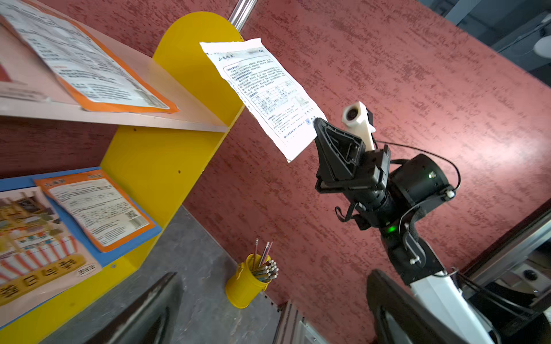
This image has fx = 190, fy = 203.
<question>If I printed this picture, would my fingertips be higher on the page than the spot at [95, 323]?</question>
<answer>Yes</answer>
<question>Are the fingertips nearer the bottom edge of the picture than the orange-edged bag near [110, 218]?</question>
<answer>Yes</answer>
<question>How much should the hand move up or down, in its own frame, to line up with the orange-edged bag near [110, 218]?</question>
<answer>Down by 0.152 m</answer>
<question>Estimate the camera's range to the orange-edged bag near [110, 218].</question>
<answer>0.366 m</answer>
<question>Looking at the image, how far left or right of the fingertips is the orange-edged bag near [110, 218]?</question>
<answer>Left by 0.309 m</answer>
